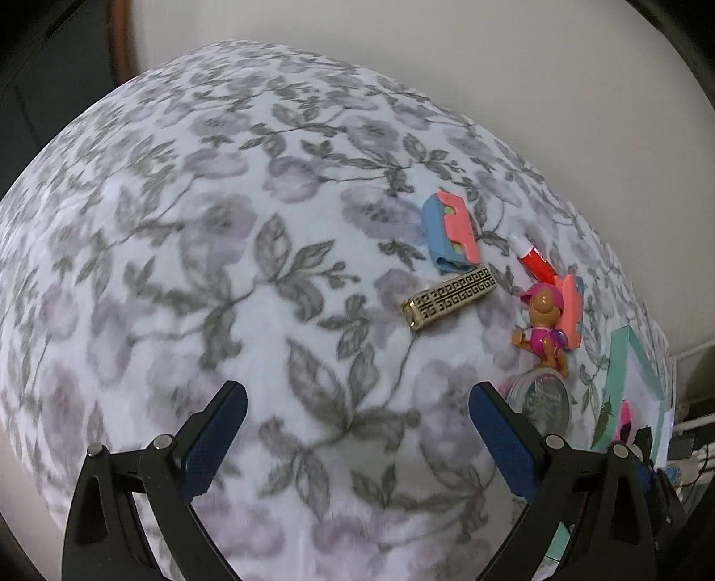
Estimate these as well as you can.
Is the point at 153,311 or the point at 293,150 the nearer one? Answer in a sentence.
Of the two, the point at 153,311 and the point at 293,150, the one nearest the camera is the point at 153,311.

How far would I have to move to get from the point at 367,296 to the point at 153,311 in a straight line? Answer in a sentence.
The segment joining the point at 367,296 and the point at 153,311 has a length of 148 millimetres.

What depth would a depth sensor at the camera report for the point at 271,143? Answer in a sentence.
The camera sees the point at 271,143 at a depth of 220 millimetres.

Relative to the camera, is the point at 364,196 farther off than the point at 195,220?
Yes.

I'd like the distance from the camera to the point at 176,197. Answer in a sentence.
The point at 176,197 appears at a camera distance of 179 millimetres.

